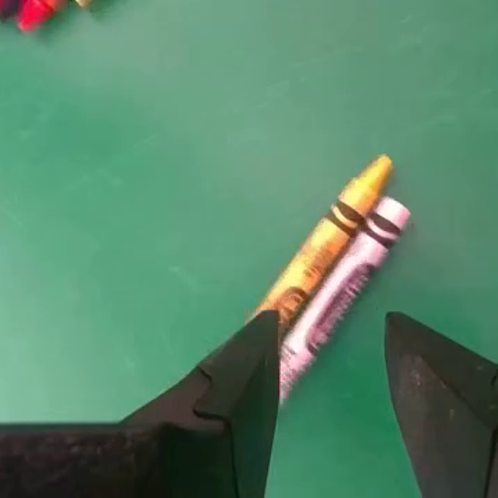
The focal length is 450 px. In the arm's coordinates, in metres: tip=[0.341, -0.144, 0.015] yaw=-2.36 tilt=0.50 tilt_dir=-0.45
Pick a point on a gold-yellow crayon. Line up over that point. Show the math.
Gold-yellow crayon: at (327, 241)
Going straight down, the gripper lands at: (339, 328)
Offset right in the picture: about -0.004 m
Offset up in the picture: about 0.023 m
Picture right, in the arm's axes = (cos(yaw), sin(yaw)) = (cos(-2.36), sin(-2.36)) = (-0.710, -0.704)
Picture up, in the arm's axes = (-sin(yaw), cos(yaw)) = (0.704, -0.710)
Move = offset right * picture right + offset up * picture up = -0.004 * (-0.710, -0.704) + 0.023 * (0.704, -0.710) = (0.019, -0.014) m
Goal = tip + move = (0.341, -0.144) + (0.019, -0.014) = (0.360, -0.158) m
Distance to move = sqrt(0.019^2 + (-0.014)^2) = 0.024 m
Lined up already (within 0.02 m)? 0.024 >= 0.02, so no
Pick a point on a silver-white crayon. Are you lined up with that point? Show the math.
Silver-white crayon: at (361, 260)
Going straight down, the gripper lands at: (339, 328)
Offset right in the picture: about 0.006 m
Offset up in the picture: about 0.018 m
Picture right, in the arm's axes = (cos(yaw), sin(yaw)) = (cos(-2.36), sin(-2.36)) = (-0.710, -0.704)
Picture up, in the arm's axes = (-sin(yaw), cos(yaw)) = (0.704, -0.710)
Move = offset right * picture right + offset up * picture up = 0.006 * (-0.710, -0.704) + 0.018 * (0.704, -0.710) = (0.008, -0.017) m
Goal = tip + move = (0.341, -0.144) + (0.008, -0.017) = (0.349, -0.161) m
Distance to move = sqrt(0.008^2 + (-0.017)^2) = 0.019 m
Lined up (within 0.02 m)? 0.019 < 0.02, so yes
